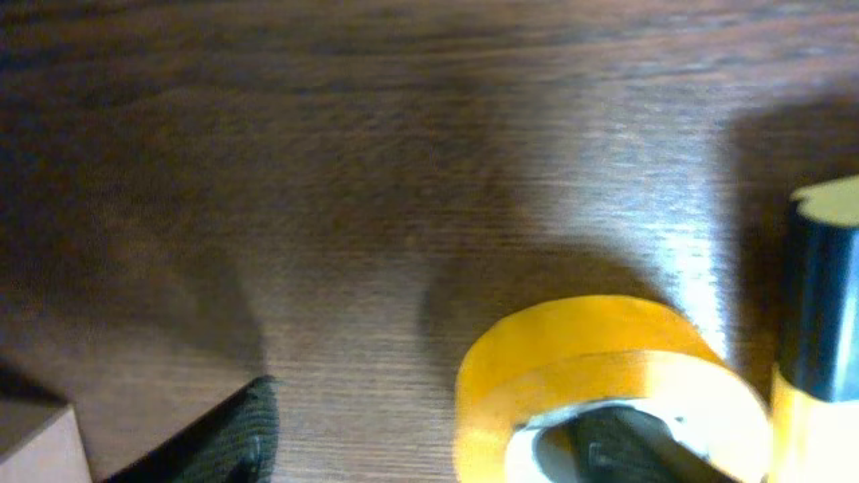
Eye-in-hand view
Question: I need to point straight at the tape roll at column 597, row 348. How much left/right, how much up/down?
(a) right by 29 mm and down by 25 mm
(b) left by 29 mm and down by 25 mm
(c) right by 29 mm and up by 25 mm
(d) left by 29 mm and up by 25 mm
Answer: c

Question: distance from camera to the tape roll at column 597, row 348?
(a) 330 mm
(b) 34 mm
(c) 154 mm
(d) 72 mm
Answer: d

